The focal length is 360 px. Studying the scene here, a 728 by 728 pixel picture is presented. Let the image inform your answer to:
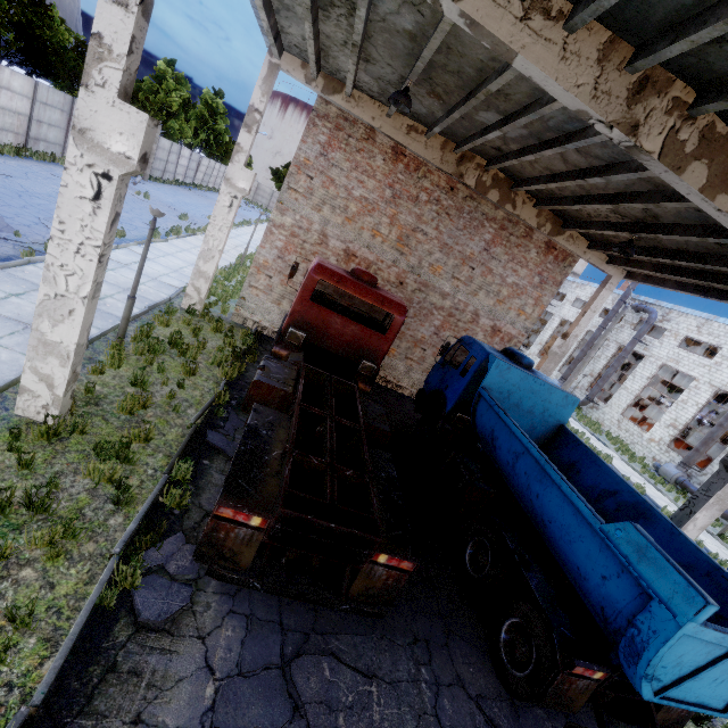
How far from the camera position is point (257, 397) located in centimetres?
740

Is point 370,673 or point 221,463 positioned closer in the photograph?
point 370,673

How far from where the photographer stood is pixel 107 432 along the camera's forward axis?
6.24m

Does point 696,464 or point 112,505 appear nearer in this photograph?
point 112,505

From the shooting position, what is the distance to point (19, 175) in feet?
53.3

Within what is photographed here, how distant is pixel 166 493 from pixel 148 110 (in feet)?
135

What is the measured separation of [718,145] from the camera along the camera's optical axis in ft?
16.9

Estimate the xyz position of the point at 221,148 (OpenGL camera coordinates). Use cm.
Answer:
(-1920, 2900, -4897)

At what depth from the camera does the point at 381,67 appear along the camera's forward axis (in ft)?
27.4

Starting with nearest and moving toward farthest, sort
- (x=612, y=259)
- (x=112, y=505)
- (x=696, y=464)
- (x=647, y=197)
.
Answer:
1. (x=112, y=505)
2. (x=647, y=197)
3. (x=612, y=259)
4. (x=696, y=464)

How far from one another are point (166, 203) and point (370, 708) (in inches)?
1240

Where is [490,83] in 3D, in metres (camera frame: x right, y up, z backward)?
(2.23, 4.93, -6.39)

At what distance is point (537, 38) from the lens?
4.48 m

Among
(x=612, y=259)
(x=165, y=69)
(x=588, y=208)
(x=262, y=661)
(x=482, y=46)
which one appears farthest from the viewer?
(x=165, y=69)

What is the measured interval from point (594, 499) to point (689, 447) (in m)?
28.1

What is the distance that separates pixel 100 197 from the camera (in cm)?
470

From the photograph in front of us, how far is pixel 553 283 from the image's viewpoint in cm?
1381

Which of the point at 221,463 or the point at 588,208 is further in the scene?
the point at 588,208

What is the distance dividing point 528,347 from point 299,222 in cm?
4333

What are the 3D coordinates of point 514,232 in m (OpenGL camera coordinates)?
(5.36, 4.68, -12.95)

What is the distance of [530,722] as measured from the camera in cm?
529

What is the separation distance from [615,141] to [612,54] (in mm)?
1069

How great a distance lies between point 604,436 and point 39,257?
34.6 m
